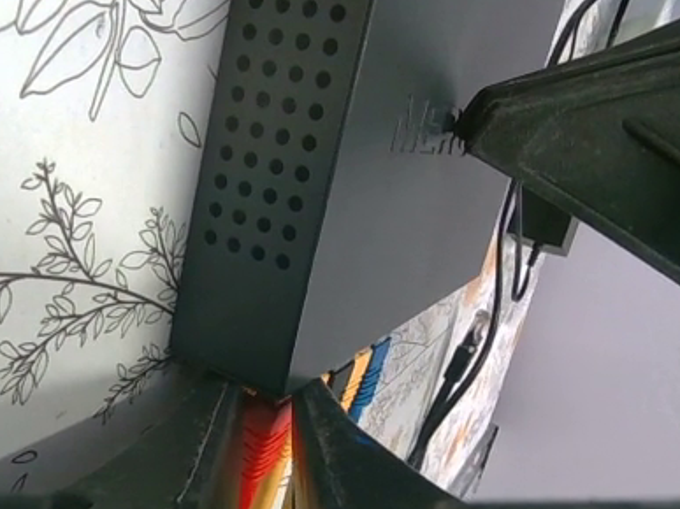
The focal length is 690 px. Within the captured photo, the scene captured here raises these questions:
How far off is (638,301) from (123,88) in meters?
0.752

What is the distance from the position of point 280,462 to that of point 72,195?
8.7 cm

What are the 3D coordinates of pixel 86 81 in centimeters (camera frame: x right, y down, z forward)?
(-3.4, -2.3, 9.0)

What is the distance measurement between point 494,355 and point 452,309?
0.867 feet

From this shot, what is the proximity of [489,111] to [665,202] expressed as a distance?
0.053 meters

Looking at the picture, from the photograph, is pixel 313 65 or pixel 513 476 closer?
pixel 313 65

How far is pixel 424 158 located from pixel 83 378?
8.5 cm

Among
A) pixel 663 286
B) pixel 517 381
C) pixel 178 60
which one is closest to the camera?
pixel 178 60

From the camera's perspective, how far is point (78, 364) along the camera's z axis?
4.11 inches

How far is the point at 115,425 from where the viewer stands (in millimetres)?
118

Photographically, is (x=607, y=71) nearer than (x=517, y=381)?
Yes

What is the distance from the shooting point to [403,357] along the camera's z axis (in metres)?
0.303

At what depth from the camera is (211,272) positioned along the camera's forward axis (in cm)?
12.1

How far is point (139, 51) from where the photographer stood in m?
0.098

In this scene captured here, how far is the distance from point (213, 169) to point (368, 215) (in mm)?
31

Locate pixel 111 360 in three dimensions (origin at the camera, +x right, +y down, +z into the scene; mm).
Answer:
(-38, 18, 112)

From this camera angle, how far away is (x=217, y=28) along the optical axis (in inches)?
4.47

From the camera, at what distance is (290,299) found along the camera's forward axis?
0.385 ft

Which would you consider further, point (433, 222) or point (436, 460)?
point (436, 460)

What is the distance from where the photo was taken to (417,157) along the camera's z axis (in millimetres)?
149

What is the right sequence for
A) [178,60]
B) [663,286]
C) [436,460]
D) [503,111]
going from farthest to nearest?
[663,286], [436,460], [503,111], [178,60]

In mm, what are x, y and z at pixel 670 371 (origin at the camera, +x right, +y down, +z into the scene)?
(349, 125, 759)

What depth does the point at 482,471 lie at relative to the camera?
2.836 ft
